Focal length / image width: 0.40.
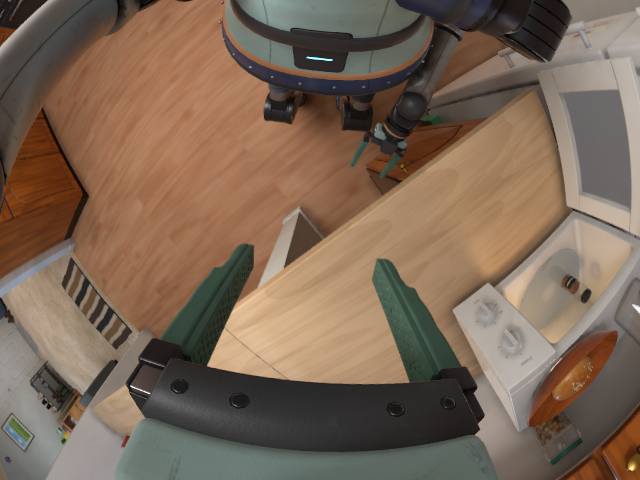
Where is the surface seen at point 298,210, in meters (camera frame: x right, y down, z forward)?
(-0.111, -0.152, 1.299)

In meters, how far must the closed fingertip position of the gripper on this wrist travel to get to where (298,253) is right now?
0.711

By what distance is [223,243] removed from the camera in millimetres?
1448

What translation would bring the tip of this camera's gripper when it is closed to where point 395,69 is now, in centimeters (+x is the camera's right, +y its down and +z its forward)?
(12.2, -28.3, 15.6)

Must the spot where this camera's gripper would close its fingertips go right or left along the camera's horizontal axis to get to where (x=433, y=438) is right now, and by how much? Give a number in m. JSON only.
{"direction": "right", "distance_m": 0.029}

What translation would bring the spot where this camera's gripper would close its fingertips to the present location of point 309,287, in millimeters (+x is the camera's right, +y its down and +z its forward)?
(-18, 82, 345)

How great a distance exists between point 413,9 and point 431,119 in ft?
3.368

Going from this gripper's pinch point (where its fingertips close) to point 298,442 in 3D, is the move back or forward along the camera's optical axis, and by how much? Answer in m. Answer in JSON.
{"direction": "back", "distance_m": 0.127}

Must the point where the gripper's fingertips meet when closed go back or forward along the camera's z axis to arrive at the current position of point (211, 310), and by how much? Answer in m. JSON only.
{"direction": "back", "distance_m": 0.075}

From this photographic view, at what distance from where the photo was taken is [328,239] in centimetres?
49.2

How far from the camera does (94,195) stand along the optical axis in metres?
1.310

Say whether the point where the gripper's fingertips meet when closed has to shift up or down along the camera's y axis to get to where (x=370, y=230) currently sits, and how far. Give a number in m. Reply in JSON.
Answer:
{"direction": "up", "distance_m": 0.033}

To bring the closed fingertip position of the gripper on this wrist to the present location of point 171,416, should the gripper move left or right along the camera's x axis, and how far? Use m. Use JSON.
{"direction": "left", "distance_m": 0.029}

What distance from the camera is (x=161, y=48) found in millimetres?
1010

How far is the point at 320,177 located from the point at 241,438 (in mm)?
1338

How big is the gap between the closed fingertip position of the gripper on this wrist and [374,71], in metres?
0.323

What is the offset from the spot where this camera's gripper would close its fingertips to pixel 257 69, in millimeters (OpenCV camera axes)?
(-100, -299, 180)

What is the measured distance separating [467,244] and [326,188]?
95.1 centimetres

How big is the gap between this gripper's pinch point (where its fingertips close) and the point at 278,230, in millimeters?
1279

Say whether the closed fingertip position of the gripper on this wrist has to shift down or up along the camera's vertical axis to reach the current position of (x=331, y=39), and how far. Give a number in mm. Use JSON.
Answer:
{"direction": "up", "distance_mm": 249}
